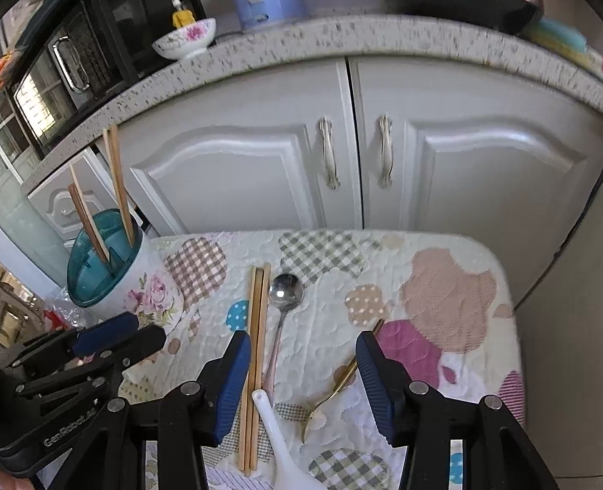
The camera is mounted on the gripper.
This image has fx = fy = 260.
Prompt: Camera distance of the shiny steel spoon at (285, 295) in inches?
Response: 10.9 inches

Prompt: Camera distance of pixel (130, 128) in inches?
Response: 12.4 inches

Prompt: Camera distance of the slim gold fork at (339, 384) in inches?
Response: 8.5 inches

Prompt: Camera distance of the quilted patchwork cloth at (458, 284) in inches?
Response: 10.1 inches

